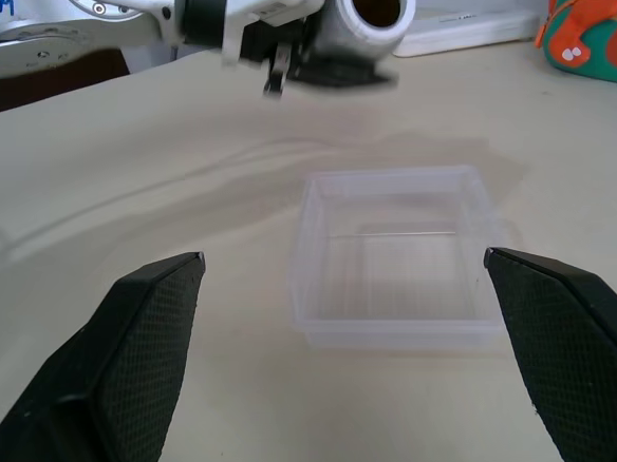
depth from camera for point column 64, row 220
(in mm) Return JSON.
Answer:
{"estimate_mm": 355}
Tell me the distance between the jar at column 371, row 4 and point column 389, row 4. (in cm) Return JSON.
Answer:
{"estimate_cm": 1.0}
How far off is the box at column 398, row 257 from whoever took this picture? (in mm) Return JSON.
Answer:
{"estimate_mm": 266}
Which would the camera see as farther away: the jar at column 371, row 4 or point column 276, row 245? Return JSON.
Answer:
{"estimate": "point column 276, row 245"}
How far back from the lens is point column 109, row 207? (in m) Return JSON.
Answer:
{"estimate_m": 0.363}
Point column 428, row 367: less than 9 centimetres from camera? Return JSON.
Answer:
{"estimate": false}
